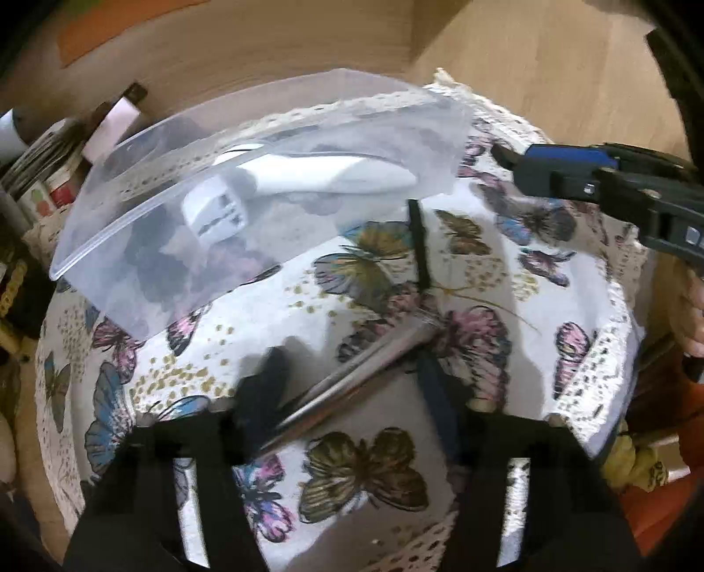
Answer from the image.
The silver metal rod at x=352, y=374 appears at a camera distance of 4.3 inches.
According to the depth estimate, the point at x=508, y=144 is 11.2 inches from the camera.
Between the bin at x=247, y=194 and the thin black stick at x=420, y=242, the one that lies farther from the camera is the thin black stick.
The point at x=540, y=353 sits 4.8 inches from the camera.
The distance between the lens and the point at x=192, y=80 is 8.6 inches.
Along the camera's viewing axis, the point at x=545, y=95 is 8.4 inches out.
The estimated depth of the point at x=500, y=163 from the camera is 4.2 inches.
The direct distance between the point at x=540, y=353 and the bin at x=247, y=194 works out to 6.7 inches.
